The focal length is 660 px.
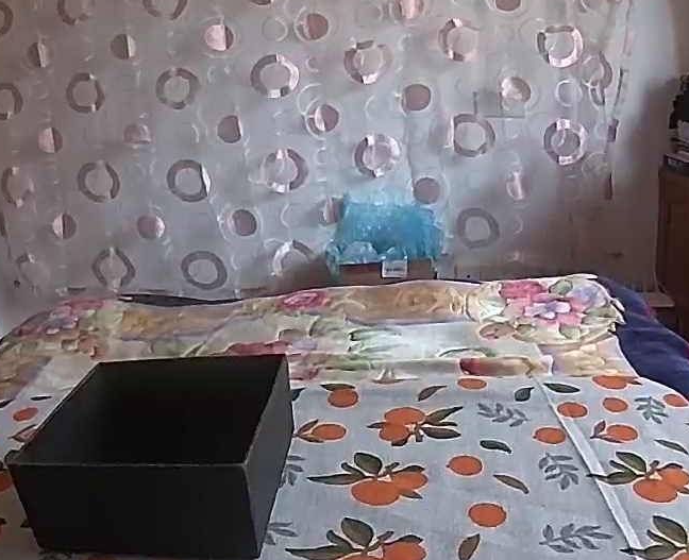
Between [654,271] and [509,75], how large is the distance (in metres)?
0.854

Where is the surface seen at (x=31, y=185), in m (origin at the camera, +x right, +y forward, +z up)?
(-1.094, 2.150, 0.385)

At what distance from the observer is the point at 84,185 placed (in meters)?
2.162

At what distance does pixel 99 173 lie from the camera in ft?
7.055

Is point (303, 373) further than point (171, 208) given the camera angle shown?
No

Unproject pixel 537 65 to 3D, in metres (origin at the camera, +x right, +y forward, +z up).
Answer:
(0.636, 2.029, 0.732)

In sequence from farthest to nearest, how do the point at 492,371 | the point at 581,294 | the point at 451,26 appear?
the point at 451,26, the point at 581,294, the point at 492,371

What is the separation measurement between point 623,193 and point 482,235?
21.03 inches

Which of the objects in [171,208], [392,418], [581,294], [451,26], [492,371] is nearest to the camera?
[392,418]

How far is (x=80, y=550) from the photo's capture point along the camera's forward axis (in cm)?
30.0

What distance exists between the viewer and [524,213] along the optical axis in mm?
2162

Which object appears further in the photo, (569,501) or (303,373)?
(303,373)

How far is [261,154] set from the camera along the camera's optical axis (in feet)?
7.045

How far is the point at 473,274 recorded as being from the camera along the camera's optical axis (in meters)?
2.221

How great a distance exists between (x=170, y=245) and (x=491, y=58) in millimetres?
1256

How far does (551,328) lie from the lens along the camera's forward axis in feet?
4.350

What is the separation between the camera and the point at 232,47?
2043 millimetres

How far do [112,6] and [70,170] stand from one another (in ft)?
1.964

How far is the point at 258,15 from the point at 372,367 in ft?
4.453

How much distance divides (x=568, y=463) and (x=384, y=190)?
1.889 metres

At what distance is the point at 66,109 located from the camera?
82.04 inches

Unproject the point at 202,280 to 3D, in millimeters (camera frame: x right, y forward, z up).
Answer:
(-491, 2257, 7)

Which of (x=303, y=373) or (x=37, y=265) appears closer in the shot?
(x=303, y=373)
